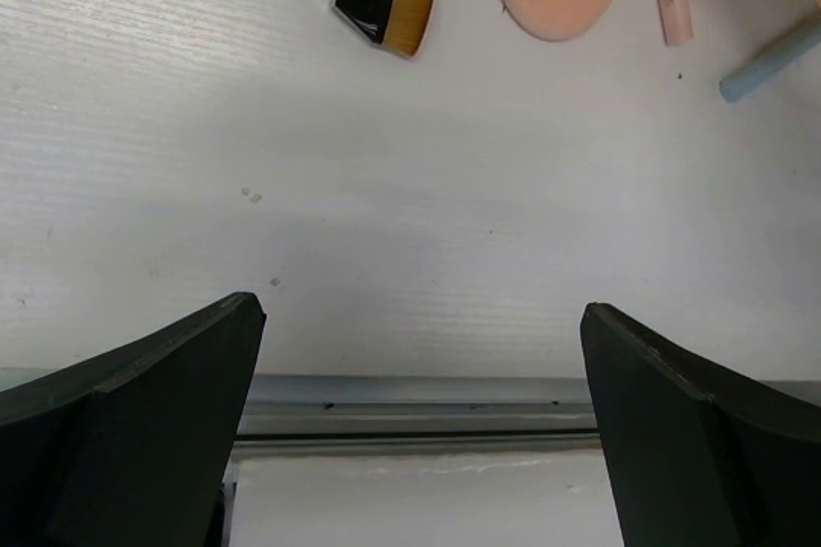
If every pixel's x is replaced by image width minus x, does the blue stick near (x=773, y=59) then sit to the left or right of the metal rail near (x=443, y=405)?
left
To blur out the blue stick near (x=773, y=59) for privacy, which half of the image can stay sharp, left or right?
left
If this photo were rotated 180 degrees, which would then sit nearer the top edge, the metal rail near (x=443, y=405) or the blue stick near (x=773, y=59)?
the metal rail
